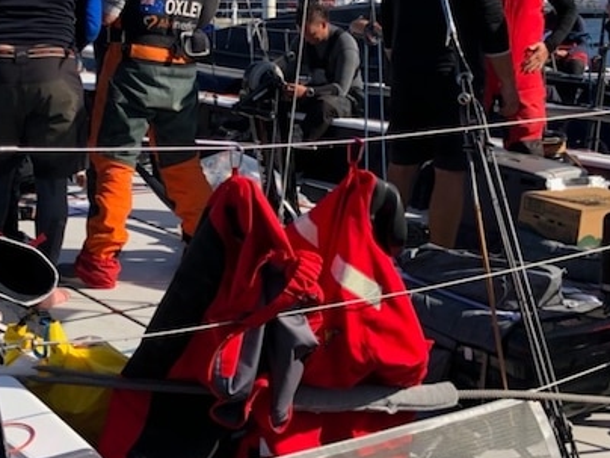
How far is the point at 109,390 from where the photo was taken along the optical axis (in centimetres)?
245

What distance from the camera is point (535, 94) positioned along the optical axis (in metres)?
5.13

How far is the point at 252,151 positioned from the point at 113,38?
2.83ft

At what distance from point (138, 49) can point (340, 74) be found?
7.69ft

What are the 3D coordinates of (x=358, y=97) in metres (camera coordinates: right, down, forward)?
(0.36, -0.88, 7.09)

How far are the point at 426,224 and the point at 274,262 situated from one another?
2253mm

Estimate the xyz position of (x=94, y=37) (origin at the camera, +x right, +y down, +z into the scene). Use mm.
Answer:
(-780, -711, 3872)

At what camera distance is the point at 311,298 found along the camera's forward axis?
2278 mm

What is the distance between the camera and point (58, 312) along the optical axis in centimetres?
355

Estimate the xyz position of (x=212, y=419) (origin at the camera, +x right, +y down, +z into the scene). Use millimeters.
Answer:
(-214, 438, 2438)

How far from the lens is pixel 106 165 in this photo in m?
3.96

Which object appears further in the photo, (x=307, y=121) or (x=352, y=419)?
(x=307, y=121)

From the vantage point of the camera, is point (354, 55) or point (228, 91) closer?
point (354, 55)

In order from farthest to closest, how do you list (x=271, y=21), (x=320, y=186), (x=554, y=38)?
(x=271, y=21)
(x=554, y=38)
(x=320, y=186)

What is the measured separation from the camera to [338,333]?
2422 mm

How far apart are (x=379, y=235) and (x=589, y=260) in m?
1.34

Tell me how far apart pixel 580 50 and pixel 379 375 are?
8944 mm

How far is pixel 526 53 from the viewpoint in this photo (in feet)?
16.7

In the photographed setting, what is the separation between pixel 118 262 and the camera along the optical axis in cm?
414

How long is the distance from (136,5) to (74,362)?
6.38 ft

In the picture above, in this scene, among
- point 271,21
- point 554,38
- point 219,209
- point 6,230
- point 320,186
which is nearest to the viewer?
point 219,209

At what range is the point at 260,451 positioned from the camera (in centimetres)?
238
